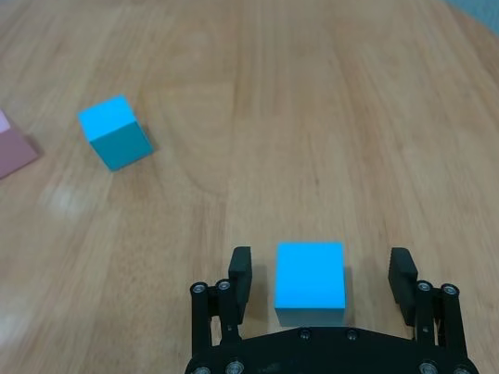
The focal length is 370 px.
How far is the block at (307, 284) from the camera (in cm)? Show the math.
Physical span ≈ 3.0 cm
Edge pixels: (275, 284), (346, 284)
Apparent span = 346 - 275 = 71 px
Depth = focal length * physical span / apparent span = 370 * 3.0 / 71 = 15.6 cm
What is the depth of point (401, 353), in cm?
10.2
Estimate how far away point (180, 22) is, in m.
0.339
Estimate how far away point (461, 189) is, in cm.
21.1
